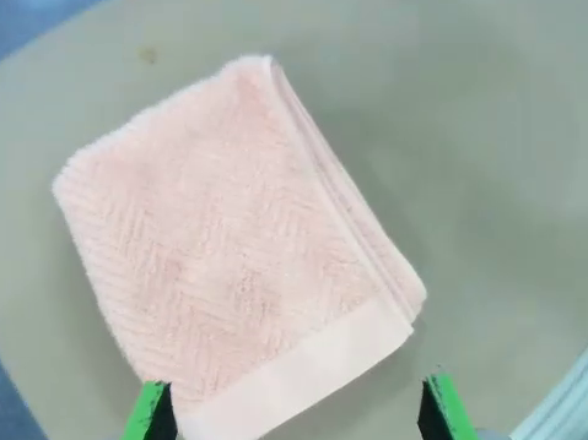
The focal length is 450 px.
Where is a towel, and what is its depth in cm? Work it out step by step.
Position in the image: (235, 240)
Edge pixels: (111, 331), (350, 179)
Size in pixels = √((350 - 111)² + (331 - 179)²) = 283 px
Physical size ≈ 20.8 cm
Distance = focal length · physical size / size in pixels = 450 · 20.8 / 283 = 33.1 cm
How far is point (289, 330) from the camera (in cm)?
30.4
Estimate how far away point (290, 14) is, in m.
0.414
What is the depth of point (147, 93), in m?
0.374
